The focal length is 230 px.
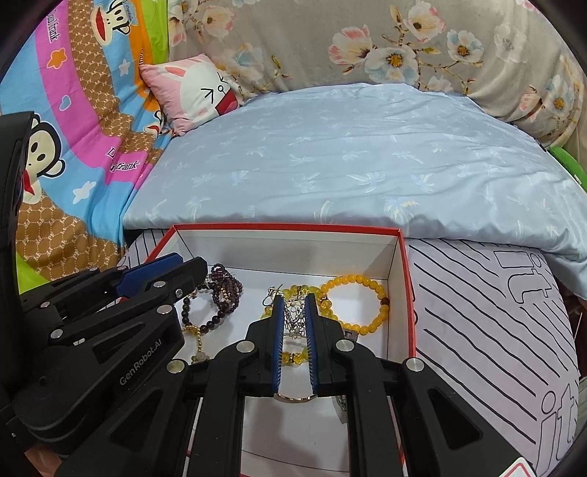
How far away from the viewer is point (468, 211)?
213 millimetres

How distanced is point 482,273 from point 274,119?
0.584 meters

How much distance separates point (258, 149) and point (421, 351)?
1.335ft

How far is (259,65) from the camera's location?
0.722 m

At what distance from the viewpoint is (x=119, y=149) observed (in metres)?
0.426

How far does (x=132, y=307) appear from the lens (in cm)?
7.4

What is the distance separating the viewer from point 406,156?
1.028ft

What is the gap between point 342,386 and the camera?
61 mm

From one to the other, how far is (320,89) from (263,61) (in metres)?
0.275

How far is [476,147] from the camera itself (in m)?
0.337

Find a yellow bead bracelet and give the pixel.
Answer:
(361, 305)

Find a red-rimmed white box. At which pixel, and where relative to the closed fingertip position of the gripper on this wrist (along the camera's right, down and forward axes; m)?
(290, 228), offset (-0.005, -0.052, 0.065)

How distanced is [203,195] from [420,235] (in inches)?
11.65

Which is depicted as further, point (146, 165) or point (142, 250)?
point (146, 165)

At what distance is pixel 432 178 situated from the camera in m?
0.259

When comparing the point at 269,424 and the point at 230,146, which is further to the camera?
the point at 230,146

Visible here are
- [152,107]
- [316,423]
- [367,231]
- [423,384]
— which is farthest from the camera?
[152,107]

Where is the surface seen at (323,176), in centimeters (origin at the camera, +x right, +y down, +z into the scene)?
(3.8, -9.5, 29.7)

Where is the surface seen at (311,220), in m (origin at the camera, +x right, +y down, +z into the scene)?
(0.018, -0.028, 0.245)
